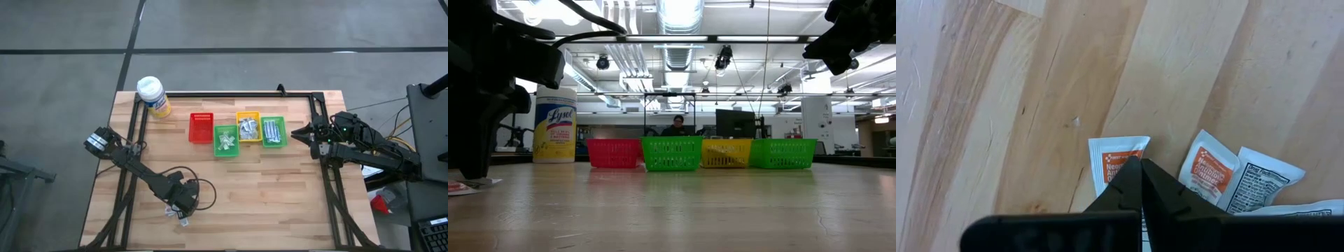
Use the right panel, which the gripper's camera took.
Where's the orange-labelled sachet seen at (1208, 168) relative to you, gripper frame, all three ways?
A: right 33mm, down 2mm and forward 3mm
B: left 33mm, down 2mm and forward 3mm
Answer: A
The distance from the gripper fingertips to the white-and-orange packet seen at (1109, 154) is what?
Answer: 18mm.
